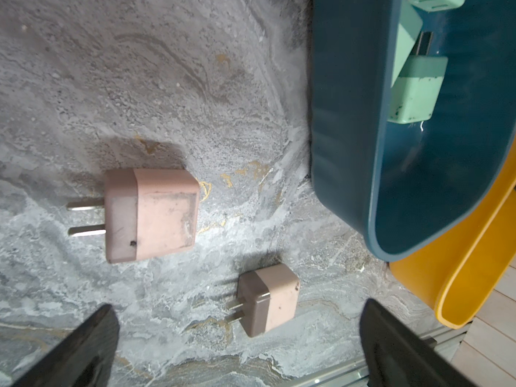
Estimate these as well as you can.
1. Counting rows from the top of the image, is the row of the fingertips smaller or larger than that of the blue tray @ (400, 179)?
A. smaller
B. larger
B.
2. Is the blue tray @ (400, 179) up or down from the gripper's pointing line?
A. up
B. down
B.
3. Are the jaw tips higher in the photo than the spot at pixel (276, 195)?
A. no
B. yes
A.
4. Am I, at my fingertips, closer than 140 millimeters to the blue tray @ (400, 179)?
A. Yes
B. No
B.
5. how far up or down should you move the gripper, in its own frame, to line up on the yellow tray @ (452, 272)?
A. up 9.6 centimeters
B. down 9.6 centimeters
B.
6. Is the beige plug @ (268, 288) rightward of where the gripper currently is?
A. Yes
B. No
A.
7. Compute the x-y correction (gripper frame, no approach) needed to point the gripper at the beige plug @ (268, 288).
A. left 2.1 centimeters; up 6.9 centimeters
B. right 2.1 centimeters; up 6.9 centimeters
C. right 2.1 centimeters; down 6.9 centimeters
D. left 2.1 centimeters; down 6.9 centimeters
C.
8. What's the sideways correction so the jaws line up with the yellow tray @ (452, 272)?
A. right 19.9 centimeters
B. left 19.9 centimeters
A.
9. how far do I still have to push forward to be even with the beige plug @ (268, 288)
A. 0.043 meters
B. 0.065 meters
B.
